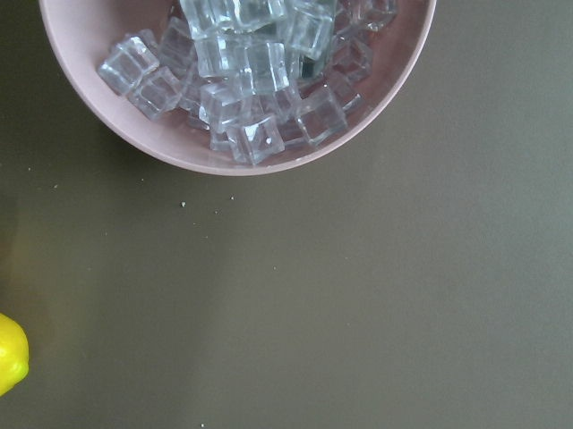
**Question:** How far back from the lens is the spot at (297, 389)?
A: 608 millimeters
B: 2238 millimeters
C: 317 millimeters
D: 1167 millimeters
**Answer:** C

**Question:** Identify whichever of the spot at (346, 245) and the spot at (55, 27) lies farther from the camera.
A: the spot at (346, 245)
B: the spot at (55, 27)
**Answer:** A

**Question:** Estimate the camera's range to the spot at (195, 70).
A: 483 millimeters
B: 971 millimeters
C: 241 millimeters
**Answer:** C

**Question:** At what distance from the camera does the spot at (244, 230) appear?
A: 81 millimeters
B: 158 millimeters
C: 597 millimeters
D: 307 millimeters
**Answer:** D

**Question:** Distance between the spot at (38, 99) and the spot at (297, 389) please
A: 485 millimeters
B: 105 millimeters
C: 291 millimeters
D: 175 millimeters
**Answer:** C

